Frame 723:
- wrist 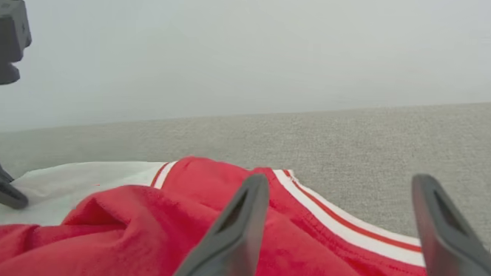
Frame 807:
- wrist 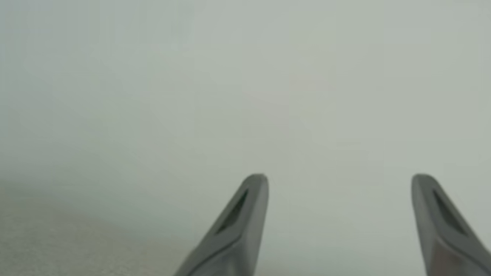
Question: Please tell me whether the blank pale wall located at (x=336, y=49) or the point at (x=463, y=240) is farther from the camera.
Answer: The blank pale wall located at (x=336, y=49).

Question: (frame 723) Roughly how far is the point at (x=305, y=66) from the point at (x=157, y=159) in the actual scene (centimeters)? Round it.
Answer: Best guess: 28 cm.

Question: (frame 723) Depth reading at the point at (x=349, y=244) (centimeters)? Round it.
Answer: The depth is 19 cm.

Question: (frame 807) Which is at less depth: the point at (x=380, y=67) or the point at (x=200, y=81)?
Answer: The point at (x=380, y=67), by the look of it.

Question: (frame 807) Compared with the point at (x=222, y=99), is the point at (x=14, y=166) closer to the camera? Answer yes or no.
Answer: no

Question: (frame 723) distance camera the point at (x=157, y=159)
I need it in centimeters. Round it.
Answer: Approximately 35 cm.

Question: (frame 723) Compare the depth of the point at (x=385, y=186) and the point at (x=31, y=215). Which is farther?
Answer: The farther one is the point at (x=31, y=215).

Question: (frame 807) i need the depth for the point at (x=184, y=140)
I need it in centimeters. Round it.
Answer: The depth is 61 cm.

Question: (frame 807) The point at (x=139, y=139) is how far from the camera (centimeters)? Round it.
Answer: 64 cm.

